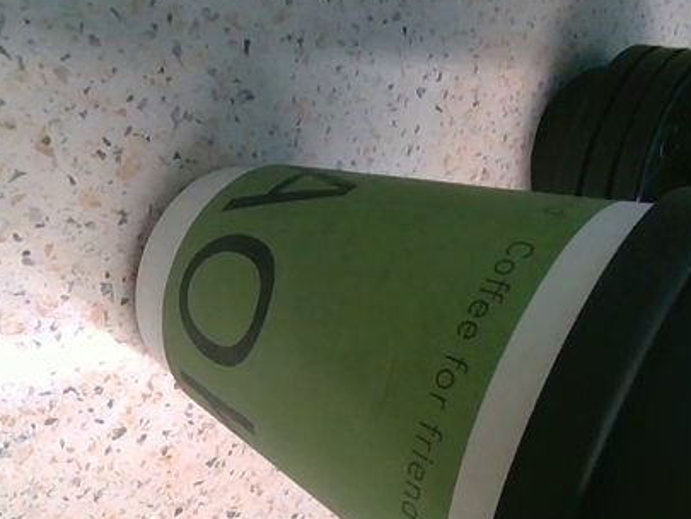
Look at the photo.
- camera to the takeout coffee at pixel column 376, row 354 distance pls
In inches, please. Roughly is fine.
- 4 in
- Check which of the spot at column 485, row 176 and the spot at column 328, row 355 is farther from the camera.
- the spot at column 485, row 176
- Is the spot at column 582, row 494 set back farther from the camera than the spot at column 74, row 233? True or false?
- false
